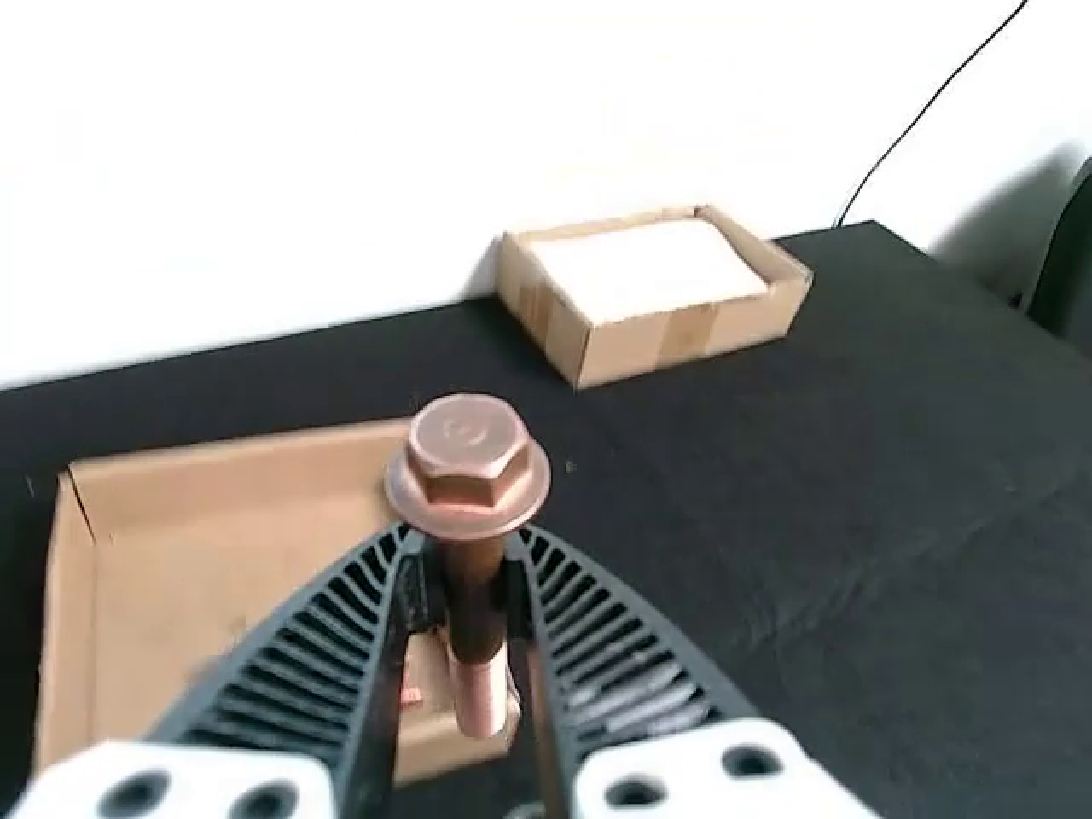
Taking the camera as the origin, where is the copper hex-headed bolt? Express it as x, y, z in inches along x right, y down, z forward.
(-0.3, 0.4, 3.9)
